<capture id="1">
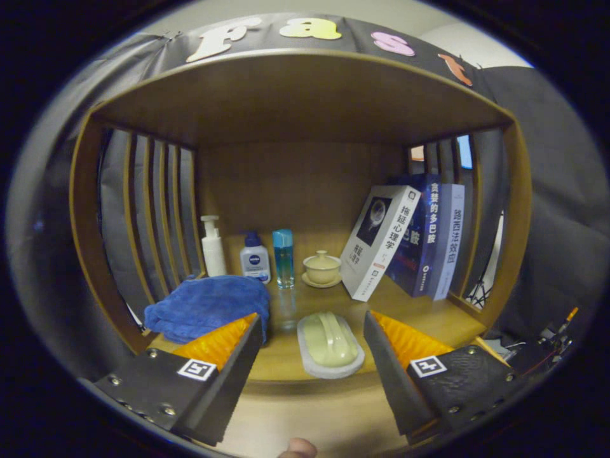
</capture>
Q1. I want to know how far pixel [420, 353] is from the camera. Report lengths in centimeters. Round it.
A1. 7

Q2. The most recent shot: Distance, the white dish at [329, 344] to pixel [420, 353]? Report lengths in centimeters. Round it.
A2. 15

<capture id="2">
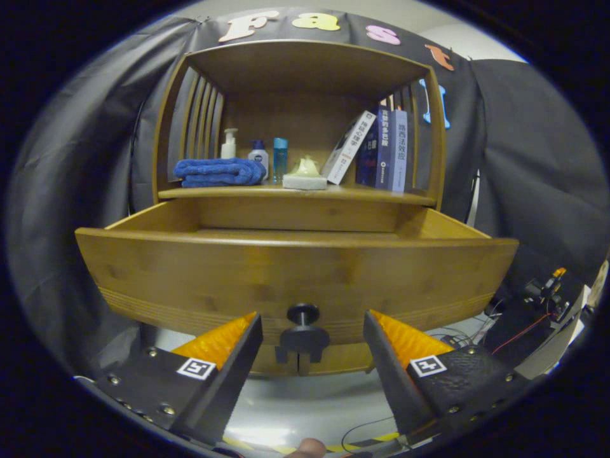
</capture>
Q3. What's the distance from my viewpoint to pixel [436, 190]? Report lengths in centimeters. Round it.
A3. 35

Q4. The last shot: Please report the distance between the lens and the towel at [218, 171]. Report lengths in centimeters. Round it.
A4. 36

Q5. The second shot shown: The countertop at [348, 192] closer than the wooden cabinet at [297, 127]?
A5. Yes.

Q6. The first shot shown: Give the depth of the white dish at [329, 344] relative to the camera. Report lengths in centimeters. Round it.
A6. 20

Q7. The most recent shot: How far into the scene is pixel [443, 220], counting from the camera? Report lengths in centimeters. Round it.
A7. 30

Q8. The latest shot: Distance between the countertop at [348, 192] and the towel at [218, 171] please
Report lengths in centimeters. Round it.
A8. 24

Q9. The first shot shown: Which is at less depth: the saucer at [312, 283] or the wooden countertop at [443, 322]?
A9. wooden countertop

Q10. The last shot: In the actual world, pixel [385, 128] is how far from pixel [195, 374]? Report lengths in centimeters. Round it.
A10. 59

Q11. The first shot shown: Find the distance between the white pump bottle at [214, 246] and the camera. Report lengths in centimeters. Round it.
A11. 41

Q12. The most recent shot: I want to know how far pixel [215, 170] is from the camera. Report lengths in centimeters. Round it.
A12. 36

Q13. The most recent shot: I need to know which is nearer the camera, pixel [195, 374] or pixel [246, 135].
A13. pixel [195, 374]

